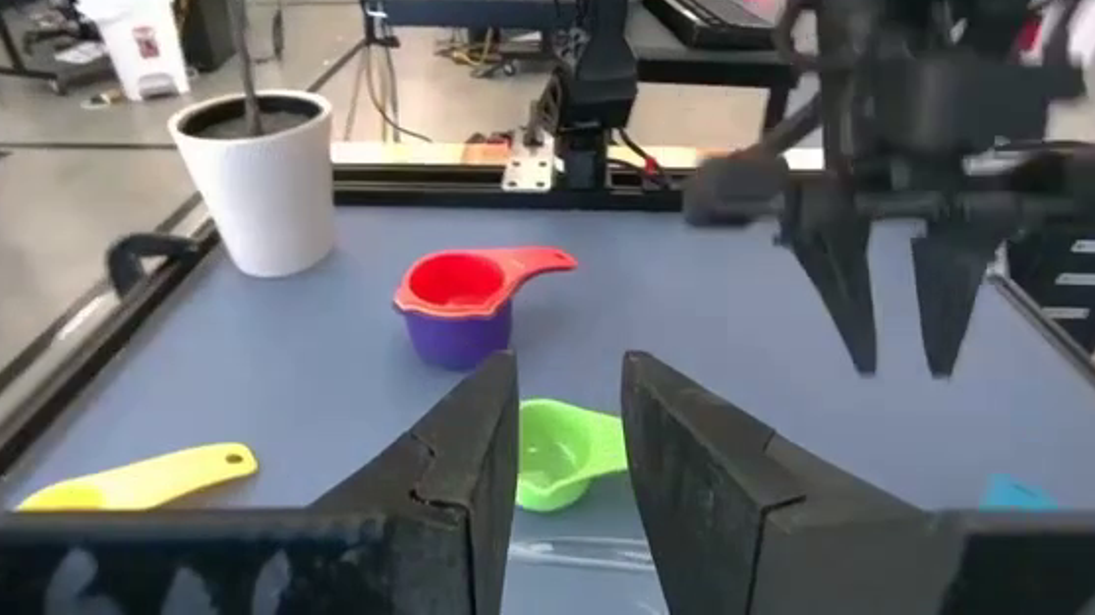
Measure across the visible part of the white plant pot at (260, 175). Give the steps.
Real span ≈ 10.9 cm
Edge pixels: (194, 185), (330, 182)
Span in pixels = √((330 − 194)² + (185 − 182)²) = 136 px
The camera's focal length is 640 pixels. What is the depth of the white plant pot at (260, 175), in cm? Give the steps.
Depth = focal length × real span / span in pixels = 640 × 10.9 / 136 = 51.3 cm
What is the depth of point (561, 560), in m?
0.35
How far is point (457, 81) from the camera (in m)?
3.63
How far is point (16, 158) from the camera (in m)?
2.95
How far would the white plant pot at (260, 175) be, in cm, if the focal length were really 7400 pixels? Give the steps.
Depth = focal length × real span / span in pixels = 7400 × 10.9 / 136 = 593.1 cm
